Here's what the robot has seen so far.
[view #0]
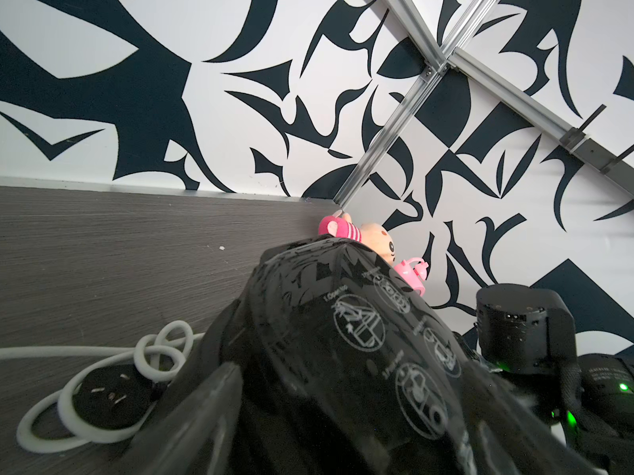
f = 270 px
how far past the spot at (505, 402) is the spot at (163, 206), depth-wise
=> approx. 34.6 cm
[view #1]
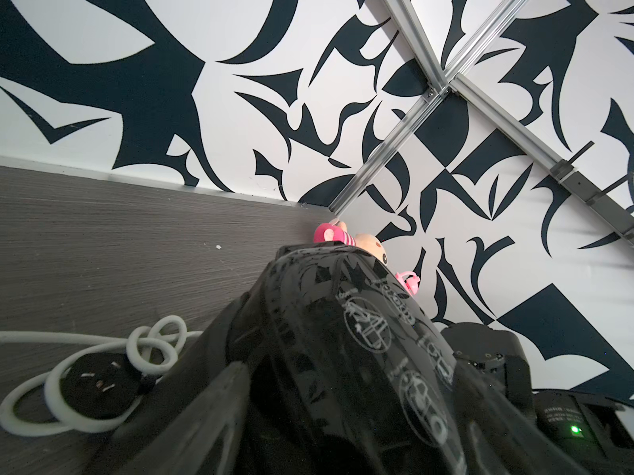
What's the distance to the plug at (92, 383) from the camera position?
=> approx. 22.3 cm
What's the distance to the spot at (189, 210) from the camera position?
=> approx. 43.3 cm
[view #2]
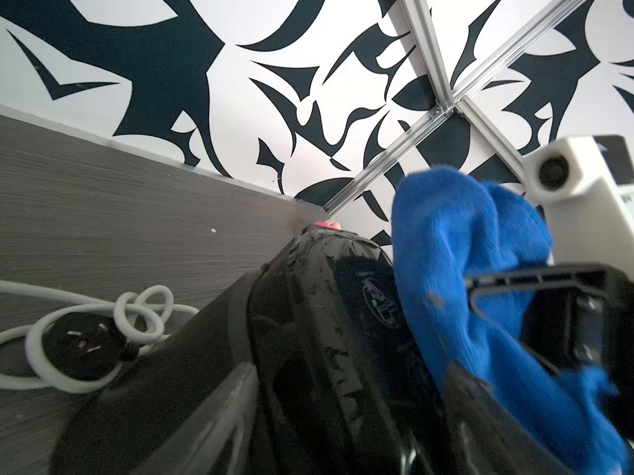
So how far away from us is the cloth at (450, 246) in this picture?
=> approx. 9.6 cm
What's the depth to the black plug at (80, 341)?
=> approx. 21.6 cm
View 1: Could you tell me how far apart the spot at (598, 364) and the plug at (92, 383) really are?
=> approx. 77.0 cm
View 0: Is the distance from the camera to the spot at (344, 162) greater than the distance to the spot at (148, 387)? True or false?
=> true
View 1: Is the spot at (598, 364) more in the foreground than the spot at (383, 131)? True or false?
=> true
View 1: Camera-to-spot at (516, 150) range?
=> approx. 54.8 cm
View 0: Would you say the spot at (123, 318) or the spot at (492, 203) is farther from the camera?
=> the spot at (492, 203)
